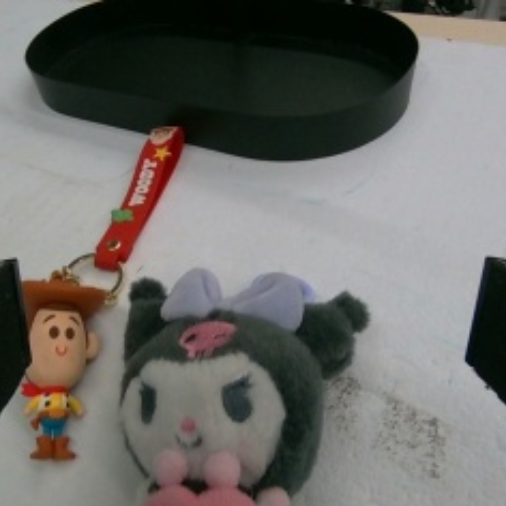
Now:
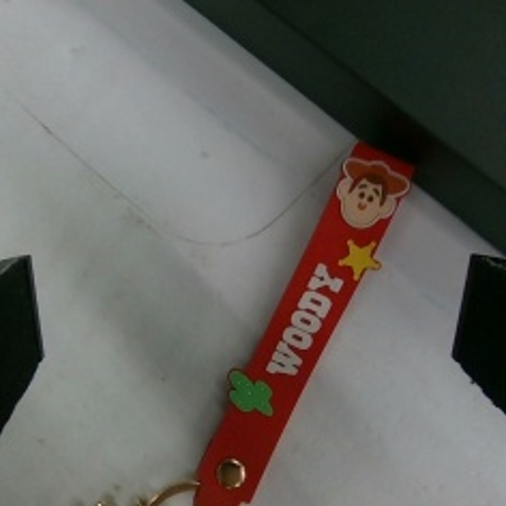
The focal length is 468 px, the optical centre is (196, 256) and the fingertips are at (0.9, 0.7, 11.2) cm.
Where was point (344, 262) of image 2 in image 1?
[155, 156]
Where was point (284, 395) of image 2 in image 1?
[138, 212]
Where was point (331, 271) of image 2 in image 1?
[151, 160]
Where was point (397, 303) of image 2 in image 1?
[191, 181]
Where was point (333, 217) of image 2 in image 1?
[148, 145]
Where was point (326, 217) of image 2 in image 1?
[146, 146]
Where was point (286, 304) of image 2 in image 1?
[134, 179]
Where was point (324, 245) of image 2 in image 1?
[146, 153]
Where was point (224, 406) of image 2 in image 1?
[110, 224]
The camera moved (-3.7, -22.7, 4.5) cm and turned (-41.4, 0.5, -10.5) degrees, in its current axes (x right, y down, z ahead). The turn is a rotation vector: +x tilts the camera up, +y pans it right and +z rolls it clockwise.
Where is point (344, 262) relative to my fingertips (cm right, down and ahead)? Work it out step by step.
Match in image 1: (155, 156)
Lens distortion: small
Without the rotation = (155, 156) rotated by (41.4, -0.5, 10.5) degrees = (200, -387)
Parallax in y = -387 - 262 = -649 px
Pixels from centre = -387 - 256 = -643 px
Depth = (focal length × move down - pixels from centre × move ahead) / parallax = (468 × (-22.7) - (-643) × 4.5) / (-649) = (-10623.6 - (-2893.5)) / (-649) = -7730.1 / (-649) = 11.9 cm
Right of the camera = (x - centre x) × depth / focal length = (344 - 196) × 11.9 / 468 = 3.8 cm
Down from the camera = (y - centre y) × depth / focal length = (262 - 256) × 11.9 / 468 = 0.2 cm
From the fingertips = (right, down, depth) - fingertips = (3.8, 0.2, 11.9) - (0.9, 0.7, 11.2) = (2.9, -0.5, 0.7) cm
Is that point where the fingertips would close? maybe
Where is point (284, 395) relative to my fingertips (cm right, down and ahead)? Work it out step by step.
Match in image 1: (138, 212)
Lens distortion: small
Without the rotation = (138, 212) rotated by (41.4, -0.5, 10.5) degrees = (161, -258)
Parallax in y = -258 - 395 = -653 px
Pixels from centre = -258 - 256 = -514 px
Depth = (focal length × move down - pixels from centre × move ahead) / parallax = (468 × (-22.7) - (-514) × 4.5) / (-653) = (-10623.6 - (-2313)) / (-653) = -8310.6 / (-653) = 12.7 cm
Right of the camera = (x - centre x) × depth / focal length = (284 - 196) × 12.7 / 468 = 2.4 cm
Down from the camera = (y - centre y) × depth / focal length = (395 - 256) × 12.7 / 468 = 3.8 cm
From the fingertips = (right, down, depth) - fingertips = (2.4, 3.8, 12.7) - (0.9, 0.7, 11.2) = (1.5, 3.1, 1.5) cm
Is that point where the fingertips would close? no
